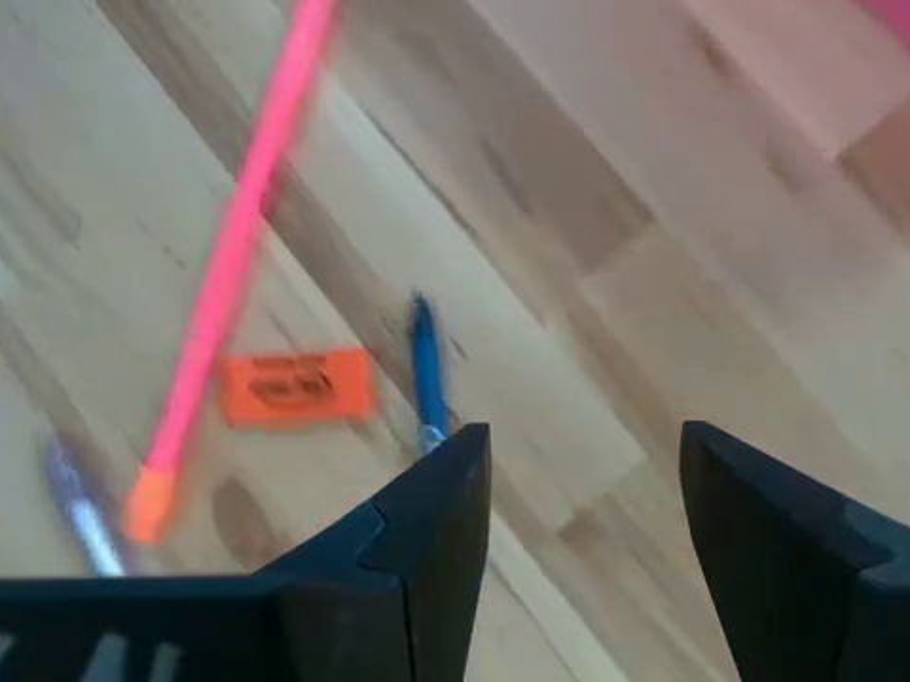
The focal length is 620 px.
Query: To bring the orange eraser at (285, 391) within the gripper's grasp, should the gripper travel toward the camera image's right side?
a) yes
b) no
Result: b) no
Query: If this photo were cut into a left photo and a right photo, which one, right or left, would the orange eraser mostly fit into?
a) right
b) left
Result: b) left
